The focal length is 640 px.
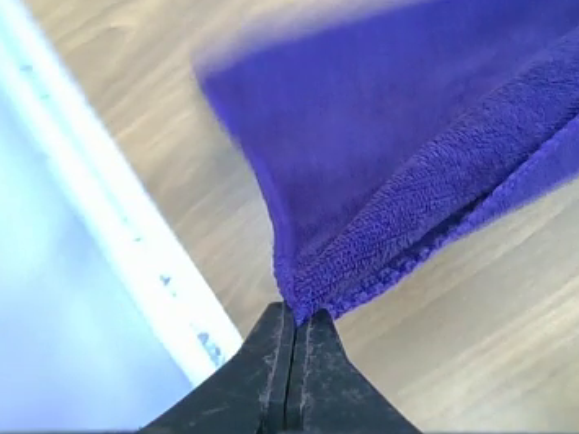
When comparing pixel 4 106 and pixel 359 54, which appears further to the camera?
pixel 4 106

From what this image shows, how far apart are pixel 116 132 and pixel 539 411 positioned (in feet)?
0.91

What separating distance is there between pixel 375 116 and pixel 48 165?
201 millimetres

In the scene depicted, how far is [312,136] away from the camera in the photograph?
344 millimetres

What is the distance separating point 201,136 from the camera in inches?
13.99

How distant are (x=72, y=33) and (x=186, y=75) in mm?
70

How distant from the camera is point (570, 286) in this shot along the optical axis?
1.067 ft

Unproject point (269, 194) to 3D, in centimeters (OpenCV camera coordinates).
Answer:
(-1.0, -1.1, 34.3)

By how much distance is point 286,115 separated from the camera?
34.7 centimetres

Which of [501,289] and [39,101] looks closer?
[501,289]

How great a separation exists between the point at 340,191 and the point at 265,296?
0.07 meters

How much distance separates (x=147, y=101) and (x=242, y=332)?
0.451 feet

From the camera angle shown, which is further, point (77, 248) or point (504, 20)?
point (77, 248)

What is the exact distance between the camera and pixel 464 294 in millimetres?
334

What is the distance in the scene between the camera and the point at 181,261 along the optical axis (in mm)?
361

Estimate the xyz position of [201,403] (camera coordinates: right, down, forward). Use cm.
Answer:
(-1.2, 2.6, 8.8)

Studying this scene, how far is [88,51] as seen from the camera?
365 millimetres

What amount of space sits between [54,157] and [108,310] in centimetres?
10.5

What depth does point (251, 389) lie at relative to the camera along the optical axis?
93 millimetres

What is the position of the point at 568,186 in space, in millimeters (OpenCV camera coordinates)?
(145, -16, 324)

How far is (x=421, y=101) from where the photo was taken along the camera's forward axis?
1.098 ft
